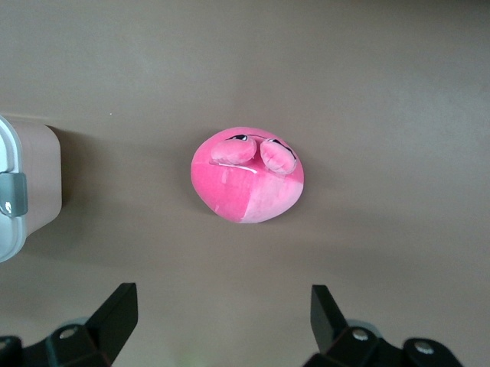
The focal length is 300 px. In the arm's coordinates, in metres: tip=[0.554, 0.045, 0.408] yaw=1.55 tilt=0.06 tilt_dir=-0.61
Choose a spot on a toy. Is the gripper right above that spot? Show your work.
Toy: pixel (247, 175)
Where the gripper would land: (244, 192)
Error right in the picture ≈ 0.004 m
Error up in the picture ≈ 0.027 m
Picture right, in the arm's axes = (cos(yaw), sin(yaw)) = (cos(1.55), sin(1.55)) = (0.021, 1.000)
Picture up, in the arm's axes = (-sin(yaw), cos(yaw)) = (-1.000, 0.021)
Move = error right · picture right + error up · picture up = 0.004 · (0.021, 1.000) + 0.027 · (-1.000, 0.021) = (-0.027, 0.005) m
Goal = tip + move = (0.554, 0.045) + (-0.027, 0.005) = (0.527, 0.050) m
Distance to move = √((-0.027)² + 0.005²) = 0.027 m
Lined up (within 0.02 m)? 0.027 ≥ 0.02, so no
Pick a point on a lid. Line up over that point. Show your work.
Lid: pixel (12, 179)
Where the gripper would land: (244, 192)
Error right in the picture ≈ -0.318 m
Error up in the picture ≈ 0.029 m
Picture right, in the arm's axes = (cos(yaw), sin(yaw)) = (cos(1.55), sin(1.55)) = (0.021, 1.000)
Picture up, in the arm's axes = (-sin(yaw), cos(yaw)) = (-1.000, 0.021)
Move = error right · picture right + error up · picture up = -0.318 · (0.021, 1.000) + 0.029 · (-1.000, 0.021) = (-0.036, -0.317) m
Goal = tip + move = (0.554, 0.045) + (-0.036, -0.317) = (0.518, -0.272) m
Distance to move = √((-0.036)² + (-0.317)²) = 0.319 m
Already lined up (within 0.02 m)? 0.319 ≥ 0.02, so no
